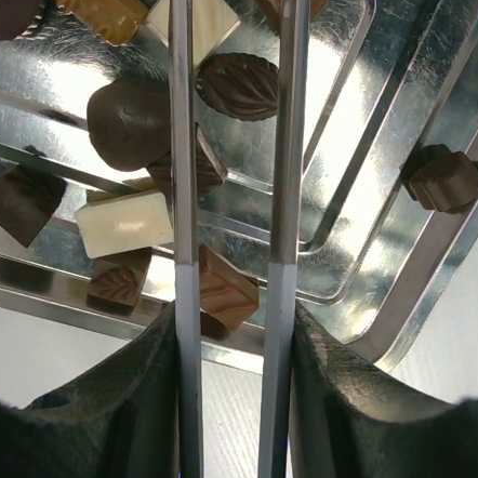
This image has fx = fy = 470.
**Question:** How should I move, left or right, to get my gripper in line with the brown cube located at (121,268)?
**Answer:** left

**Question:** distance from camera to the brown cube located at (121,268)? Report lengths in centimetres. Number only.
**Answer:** 19.5

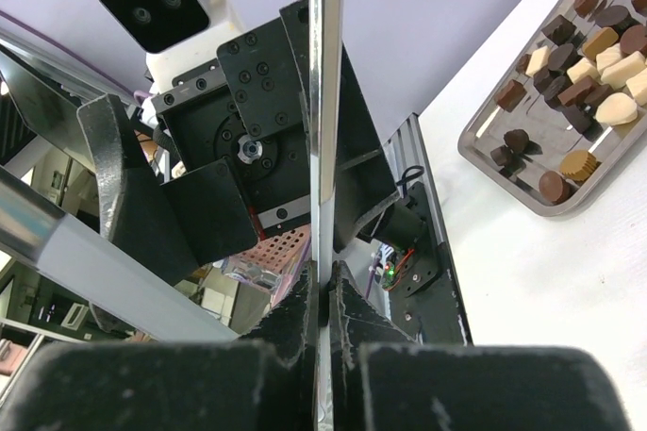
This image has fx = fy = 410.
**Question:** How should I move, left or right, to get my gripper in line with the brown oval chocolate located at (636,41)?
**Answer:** right

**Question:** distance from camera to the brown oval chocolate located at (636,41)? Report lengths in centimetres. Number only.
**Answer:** 39.2

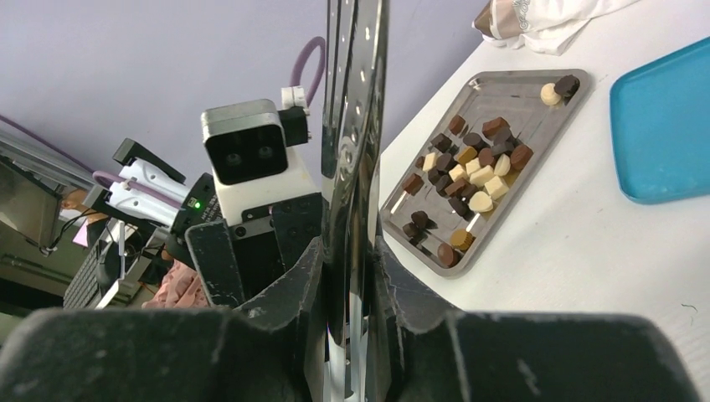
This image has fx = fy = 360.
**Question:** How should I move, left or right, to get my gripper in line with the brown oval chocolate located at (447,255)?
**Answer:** right

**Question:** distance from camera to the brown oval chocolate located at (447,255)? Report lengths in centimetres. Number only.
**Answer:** 51.3

